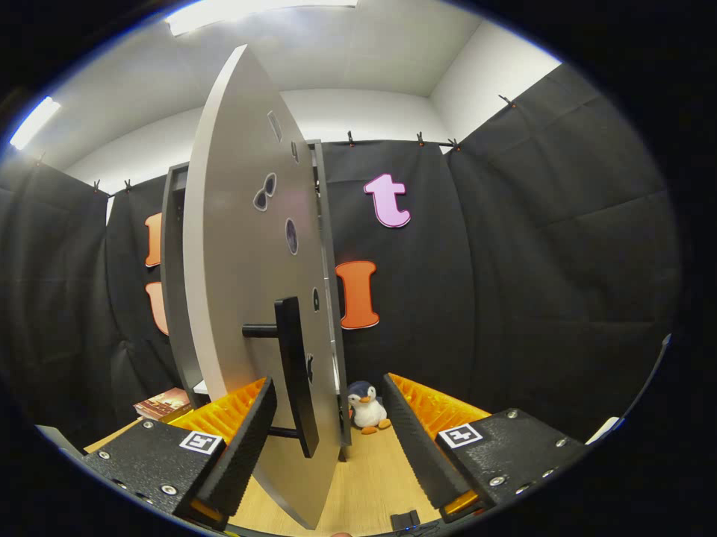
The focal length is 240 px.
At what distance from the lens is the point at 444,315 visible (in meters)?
0.957

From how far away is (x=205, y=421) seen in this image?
0.243 feet

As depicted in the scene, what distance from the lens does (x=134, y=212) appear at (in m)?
0.809

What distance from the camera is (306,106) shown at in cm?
114.6

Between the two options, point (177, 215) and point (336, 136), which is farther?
point (336, 136)

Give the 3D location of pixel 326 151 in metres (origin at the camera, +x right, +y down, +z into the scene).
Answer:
(-0.134, -0.632, 1.015)

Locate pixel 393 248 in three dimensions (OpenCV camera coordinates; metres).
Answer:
(0.144, -0.091, 0.976)

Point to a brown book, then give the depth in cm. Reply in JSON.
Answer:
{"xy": [163, 404], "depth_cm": 50.7}

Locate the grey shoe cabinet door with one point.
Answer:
(242, 246)

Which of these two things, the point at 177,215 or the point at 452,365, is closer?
the point at 177,215

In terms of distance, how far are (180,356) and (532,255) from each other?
3.670ft

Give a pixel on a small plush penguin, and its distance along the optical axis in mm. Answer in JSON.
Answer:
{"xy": [367, 409], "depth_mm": 676}

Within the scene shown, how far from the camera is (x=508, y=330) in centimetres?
82.6

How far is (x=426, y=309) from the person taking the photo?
959 millimetres

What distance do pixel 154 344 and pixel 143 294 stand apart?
28.5 cm

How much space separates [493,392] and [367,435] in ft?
2.033

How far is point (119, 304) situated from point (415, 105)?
2.183 m

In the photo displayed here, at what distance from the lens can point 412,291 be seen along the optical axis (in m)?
0.961

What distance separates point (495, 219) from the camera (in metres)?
0.886
